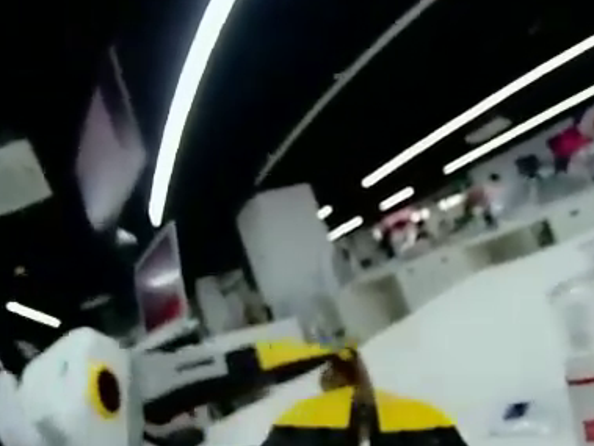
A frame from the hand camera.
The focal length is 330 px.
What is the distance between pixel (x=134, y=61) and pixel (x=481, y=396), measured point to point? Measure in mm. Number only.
2816
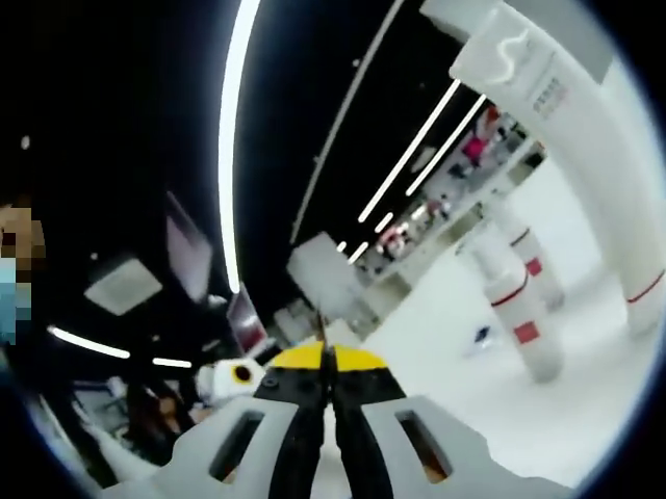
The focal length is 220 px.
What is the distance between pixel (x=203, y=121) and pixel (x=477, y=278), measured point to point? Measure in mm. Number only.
2419
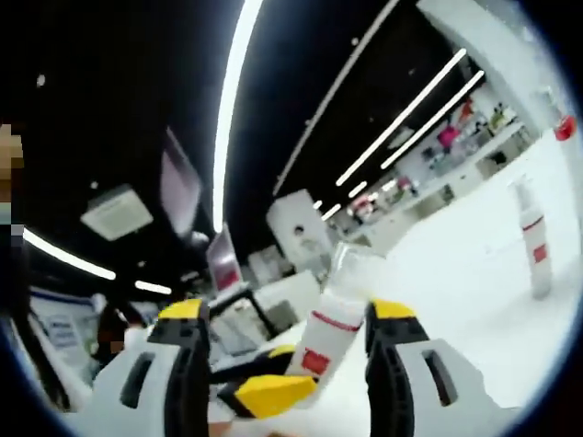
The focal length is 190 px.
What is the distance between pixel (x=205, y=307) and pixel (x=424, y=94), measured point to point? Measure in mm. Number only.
4934
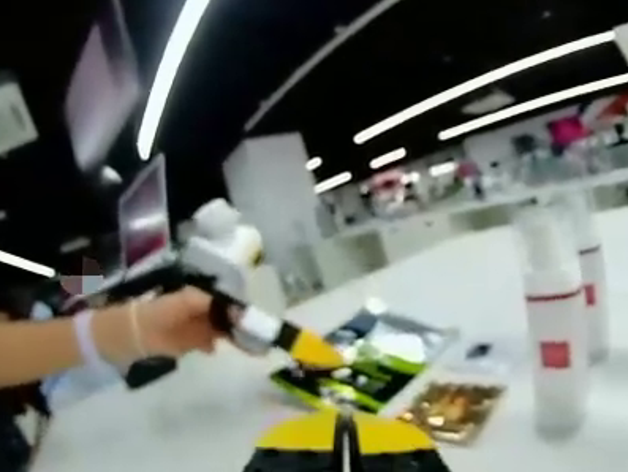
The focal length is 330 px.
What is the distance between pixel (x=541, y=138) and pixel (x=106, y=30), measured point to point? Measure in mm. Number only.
5151
